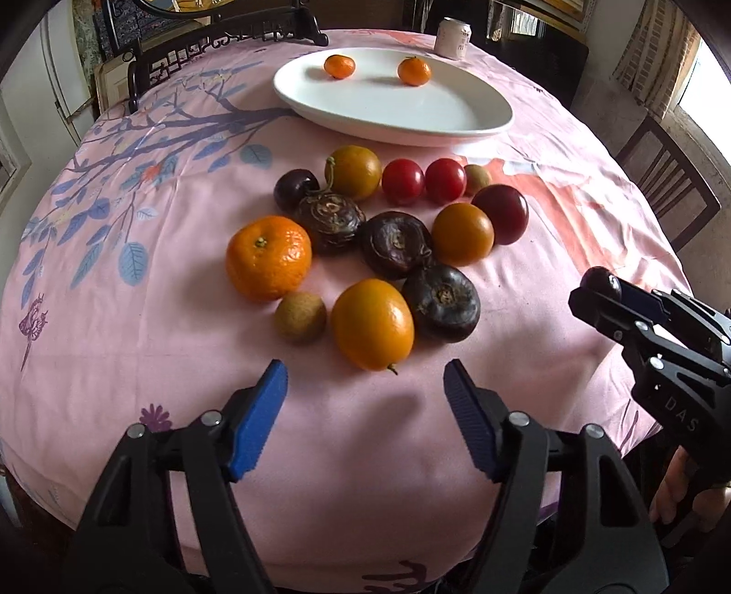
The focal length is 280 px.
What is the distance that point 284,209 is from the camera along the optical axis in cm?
16.4

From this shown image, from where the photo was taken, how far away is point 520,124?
0.884 ft

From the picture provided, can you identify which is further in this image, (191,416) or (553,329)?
(553,329)

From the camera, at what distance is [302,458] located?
0.106m

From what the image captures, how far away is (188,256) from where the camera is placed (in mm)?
152

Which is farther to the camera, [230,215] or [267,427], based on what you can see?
[230,215]

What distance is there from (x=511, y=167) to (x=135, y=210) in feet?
1.100

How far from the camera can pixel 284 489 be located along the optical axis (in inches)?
3.86

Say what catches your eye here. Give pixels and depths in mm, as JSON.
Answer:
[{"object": "oval orange fruit", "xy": [373, 323], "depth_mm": 113}, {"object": "mandarin", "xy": [268, 256], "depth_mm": 122}]

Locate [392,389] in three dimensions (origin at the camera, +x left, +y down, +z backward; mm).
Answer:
(-13, 47, -126)

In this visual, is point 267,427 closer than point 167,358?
Yes

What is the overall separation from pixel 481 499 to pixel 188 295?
19.2 cm

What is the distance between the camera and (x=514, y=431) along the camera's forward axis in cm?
6.6

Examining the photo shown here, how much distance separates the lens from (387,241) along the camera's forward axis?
0.147m

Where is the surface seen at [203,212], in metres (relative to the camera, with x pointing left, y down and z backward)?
(0.114, -0.054, -0.168)

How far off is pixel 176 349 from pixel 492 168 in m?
0.272

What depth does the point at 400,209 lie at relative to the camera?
0.179 meters

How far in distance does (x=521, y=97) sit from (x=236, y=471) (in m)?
0.531
